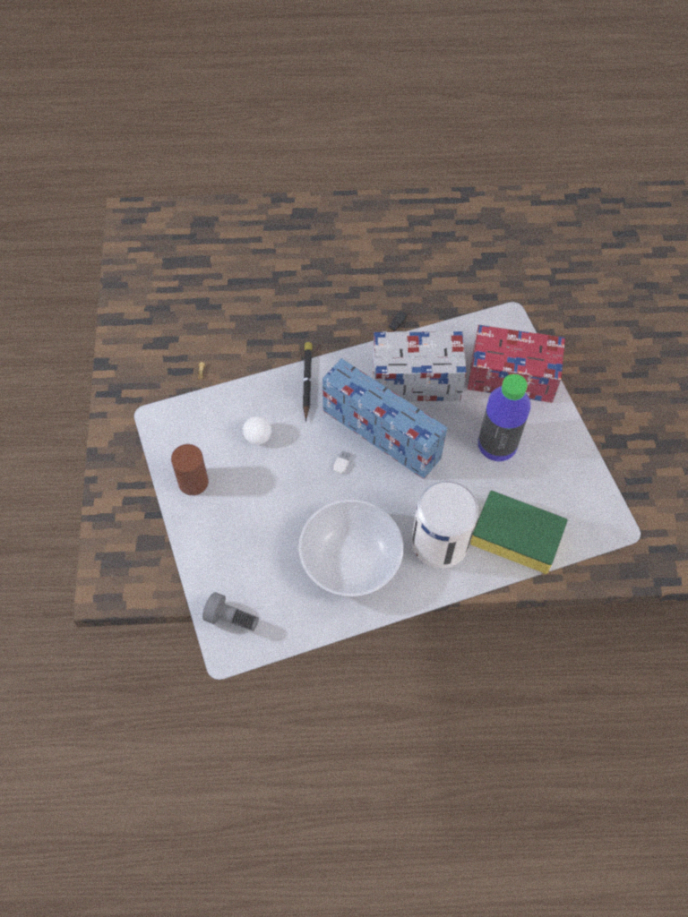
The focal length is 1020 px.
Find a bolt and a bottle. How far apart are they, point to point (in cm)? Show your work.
Bolt: pixel (227, 612), depth ≈ 125.4 cm
Bottle: pixel (504, 419), depth ≈ 129.4 cm
Offset across the image ≈ 42.0 cm
Depth offset = 129.4 − 125.4 = 4.0 cm
Distance = √(offset across the image² + depth offset²) = √(42.0² + 4.0²) = 42.2 cm
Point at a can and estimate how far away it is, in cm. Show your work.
Position in the image: (443, 524)
Edge pixels: (415, 519), (473, 530)
Apparent span = √((473 − 415)² + (530 − 519)²) = 59 px
Actual span ≈ 7.1 cm
Depth = focal length × actual span / apparent span = 1020 × 7.1 / 59 = 122.7 cm
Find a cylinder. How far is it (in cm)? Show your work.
Position in the image: (190, 469)
Edge pixels: (175, 473), (204, 466)
Apparent span = √((204 − 175)² + (473 − 466)²) = 30 px
Actual span ≈ 3.8 cm
Depth = focal length × actual span / apparent span = 1020 × 3.8 / 30 = 129.2 cm
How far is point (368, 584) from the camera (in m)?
1.292
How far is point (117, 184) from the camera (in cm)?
245.8
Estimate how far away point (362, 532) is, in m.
1.332
